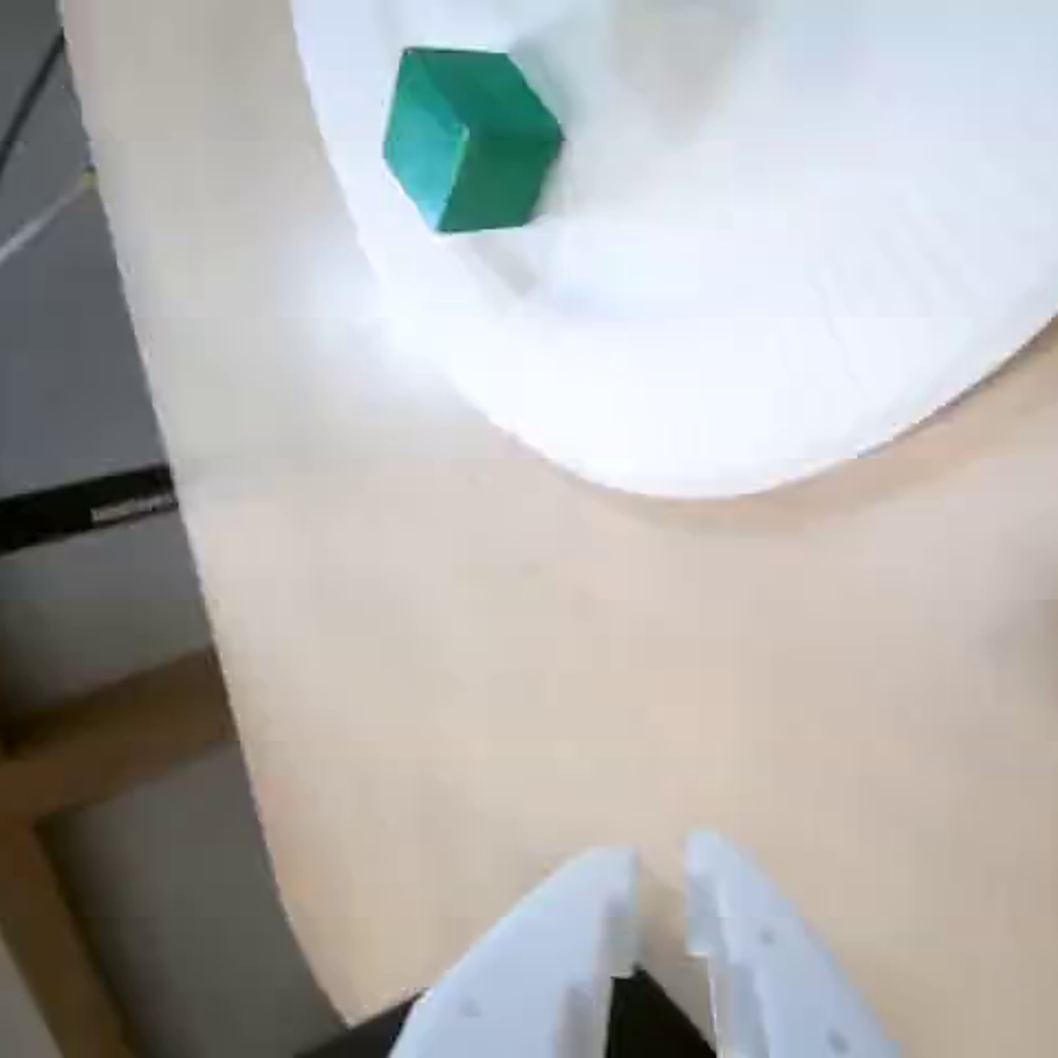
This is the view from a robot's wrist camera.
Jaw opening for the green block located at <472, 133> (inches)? For the green block located at <472, 133>, the width is 1.2 in.
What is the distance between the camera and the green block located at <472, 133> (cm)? The green block located at <472, 133> is at a depth of 12.2 cm.
